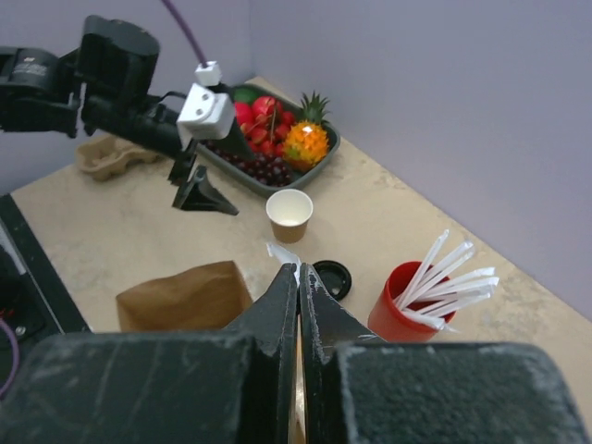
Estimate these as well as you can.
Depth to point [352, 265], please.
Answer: That's 730mm.
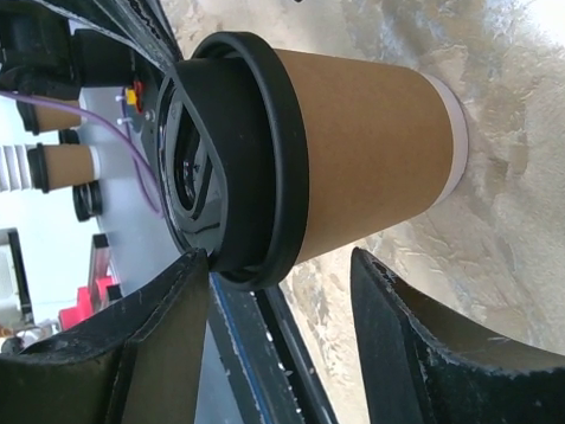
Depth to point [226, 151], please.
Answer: That's 128mm.
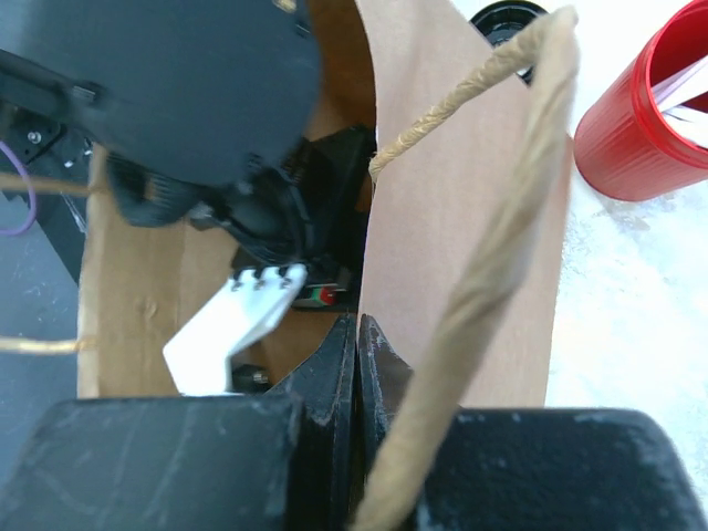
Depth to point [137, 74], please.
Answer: That's 89mm.
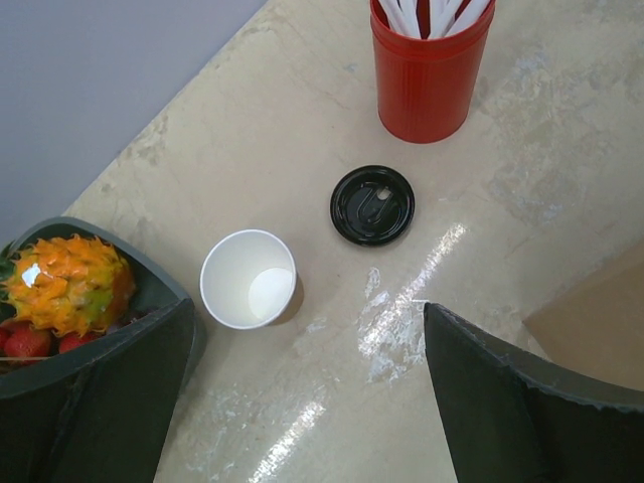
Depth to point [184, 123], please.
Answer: That's 518mm.
